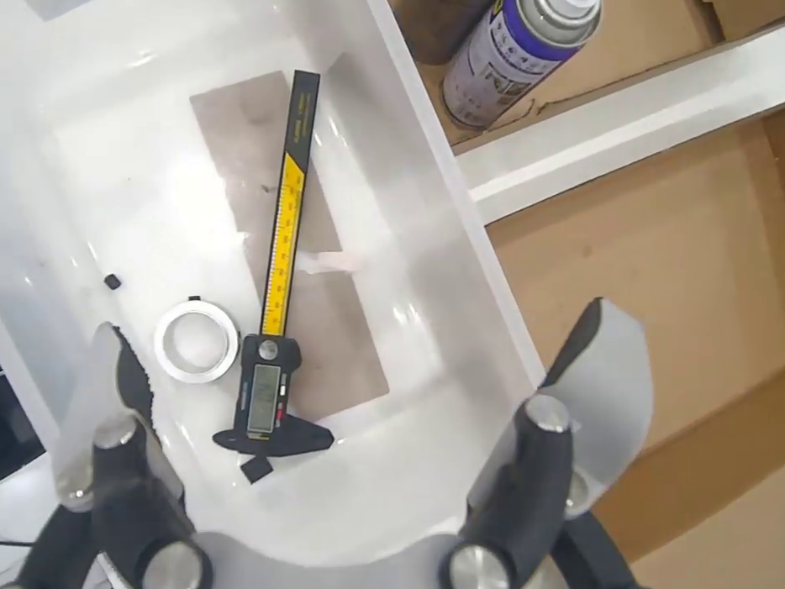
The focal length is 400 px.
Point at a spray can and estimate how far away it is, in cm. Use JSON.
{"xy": [546, 16], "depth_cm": 16.5}
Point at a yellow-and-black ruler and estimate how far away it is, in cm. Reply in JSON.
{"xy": [266, 432], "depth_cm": 23.9}
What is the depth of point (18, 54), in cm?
22.4
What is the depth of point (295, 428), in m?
0.245
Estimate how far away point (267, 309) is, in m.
0.242
